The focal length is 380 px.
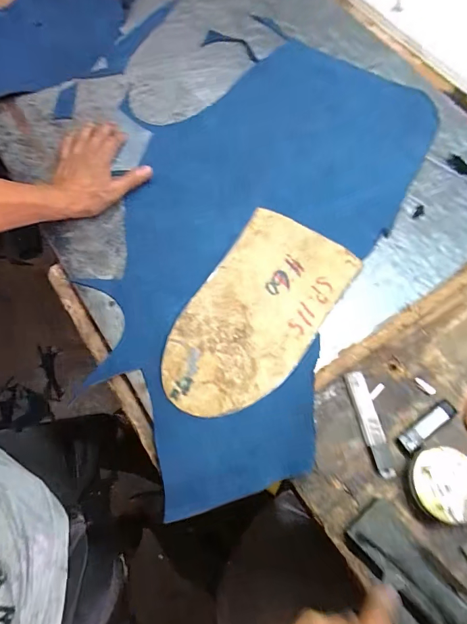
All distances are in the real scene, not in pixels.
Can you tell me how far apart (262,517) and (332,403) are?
2.813ft

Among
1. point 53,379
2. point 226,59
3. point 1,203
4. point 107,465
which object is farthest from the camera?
point 53,379

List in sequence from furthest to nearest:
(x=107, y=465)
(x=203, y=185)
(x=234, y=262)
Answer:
1. (x=107, y=465)
2. (x=203, y=185)
3. (x=234, y=262)

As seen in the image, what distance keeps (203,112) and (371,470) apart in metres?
0.545

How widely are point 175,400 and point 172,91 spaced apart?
0.491 meters

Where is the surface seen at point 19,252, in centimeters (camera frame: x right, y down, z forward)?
(-84.8, -23.5, 147.3)

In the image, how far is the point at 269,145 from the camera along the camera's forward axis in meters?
0.566

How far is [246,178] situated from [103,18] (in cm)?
39.2

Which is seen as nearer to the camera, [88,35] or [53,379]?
[88,35]

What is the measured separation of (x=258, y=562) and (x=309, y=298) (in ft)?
3.246

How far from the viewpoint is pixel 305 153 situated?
0.558 metres

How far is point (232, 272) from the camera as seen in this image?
1.574ft

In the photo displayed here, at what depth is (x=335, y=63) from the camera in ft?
2.064

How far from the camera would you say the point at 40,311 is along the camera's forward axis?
4.714ft

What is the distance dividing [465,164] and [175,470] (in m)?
0.576

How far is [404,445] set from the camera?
0.440 meters

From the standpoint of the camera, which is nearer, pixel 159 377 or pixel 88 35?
pixel 159 377

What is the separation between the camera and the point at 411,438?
1.447 ft

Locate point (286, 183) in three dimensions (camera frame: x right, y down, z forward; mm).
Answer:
(74, -182, 552)

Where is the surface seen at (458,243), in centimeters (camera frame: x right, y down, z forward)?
(29.5, -8.9, 51.8)

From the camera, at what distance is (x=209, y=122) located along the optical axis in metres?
0.581

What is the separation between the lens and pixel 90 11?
0.640m

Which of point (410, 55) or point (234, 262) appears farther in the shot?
point (410, 55)
